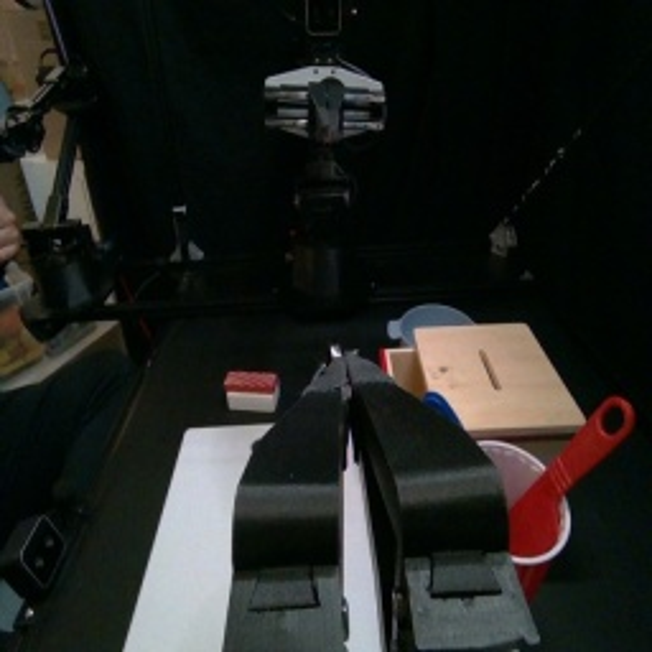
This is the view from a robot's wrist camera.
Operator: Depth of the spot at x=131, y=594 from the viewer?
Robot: ~36.3 cm.
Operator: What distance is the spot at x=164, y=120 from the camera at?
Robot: ~80.7 cm.
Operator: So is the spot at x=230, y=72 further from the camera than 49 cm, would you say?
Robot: Yes.
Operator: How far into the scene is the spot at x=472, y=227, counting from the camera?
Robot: ~90.2 cm.
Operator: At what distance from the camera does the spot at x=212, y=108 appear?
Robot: ~80.0 cm.
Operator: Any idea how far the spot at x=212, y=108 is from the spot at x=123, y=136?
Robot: ~19.1 cm.
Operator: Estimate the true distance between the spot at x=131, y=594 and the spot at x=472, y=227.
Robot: ~82.1 cm.
